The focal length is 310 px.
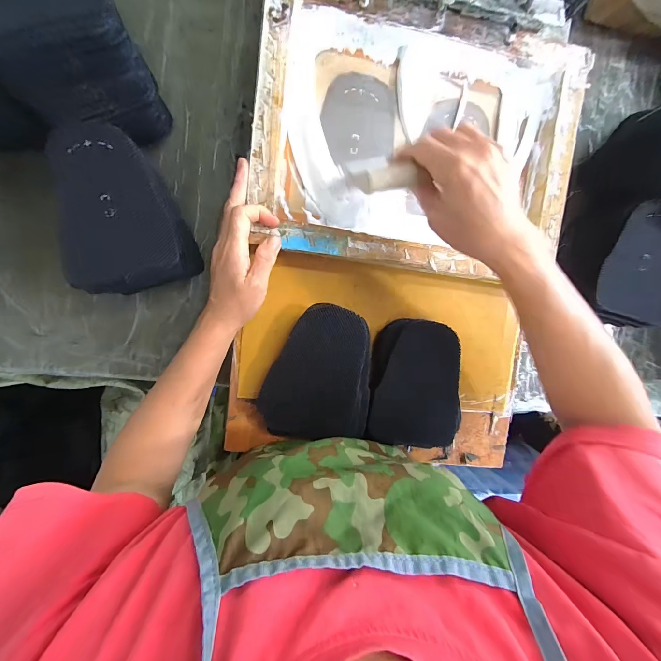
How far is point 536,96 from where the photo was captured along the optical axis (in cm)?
36.0

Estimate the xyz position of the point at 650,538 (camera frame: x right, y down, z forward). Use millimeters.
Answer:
(200, 129, 192)

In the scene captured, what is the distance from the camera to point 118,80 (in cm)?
27.7

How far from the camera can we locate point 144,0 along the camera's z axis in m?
0.352

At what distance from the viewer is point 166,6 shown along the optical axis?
358 millimetres

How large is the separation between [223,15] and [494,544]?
1.938ft

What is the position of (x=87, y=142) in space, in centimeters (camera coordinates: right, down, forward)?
(-23.0, -17.8, 29.2)

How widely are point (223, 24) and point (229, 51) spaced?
3.1 centimetres

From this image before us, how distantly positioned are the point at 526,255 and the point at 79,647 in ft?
1.170

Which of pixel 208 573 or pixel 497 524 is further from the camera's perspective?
pixel 497 524

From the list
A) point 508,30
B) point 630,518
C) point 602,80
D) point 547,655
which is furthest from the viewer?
point 602,80

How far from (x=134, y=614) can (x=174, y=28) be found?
0.547 metres

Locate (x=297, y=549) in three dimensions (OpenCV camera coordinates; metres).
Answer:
(-0.020, 0.132, 0.186)

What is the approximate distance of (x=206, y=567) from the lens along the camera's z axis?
0.569 feet

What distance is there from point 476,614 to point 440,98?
0.465 m

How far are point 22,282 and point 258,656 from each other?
437mm

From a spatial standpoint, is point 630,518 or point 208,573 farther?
point 630,518

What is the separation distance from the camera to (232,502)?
0.688 ft

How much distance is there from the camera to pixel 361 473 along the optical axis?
9.15 inches

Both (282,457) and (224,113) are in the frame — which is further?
(224,113)

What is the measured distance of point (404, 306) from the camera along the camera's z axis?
374 mm

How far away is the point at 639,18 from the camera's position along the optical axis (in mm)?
410

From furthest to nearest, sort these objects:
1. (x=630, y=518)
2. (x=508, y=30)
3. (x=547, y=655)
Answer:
(x=508, y=30)
(x=630, y=518)
(x=547, y=655)
